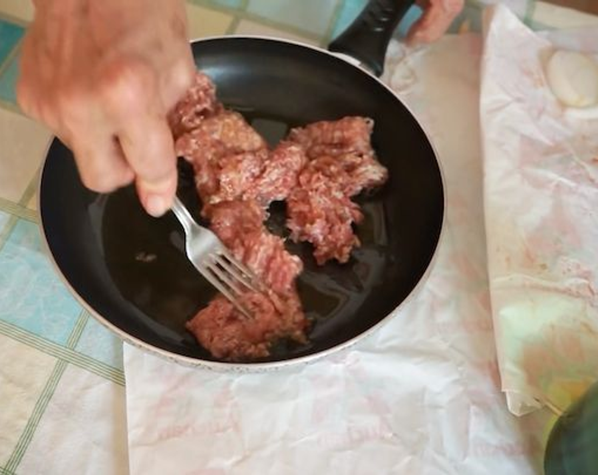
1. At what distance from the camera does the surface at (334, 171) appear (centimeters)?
Approximately 77.7 centimeters.
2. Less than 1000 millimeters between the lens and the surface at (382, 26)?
yes
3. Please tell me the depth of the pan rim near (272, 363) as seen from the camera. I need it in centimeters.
It's about 68.3 centimeters away.
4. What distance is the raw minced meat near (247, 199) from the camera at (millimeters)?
Somewhere near 768 millimeters.
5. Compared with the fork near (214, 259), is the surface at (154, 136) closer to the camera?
yes
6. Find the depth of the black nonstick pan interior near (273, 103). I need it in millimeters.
The black nonstick pan interior near (273, 103) sits about 823 millimeters away.
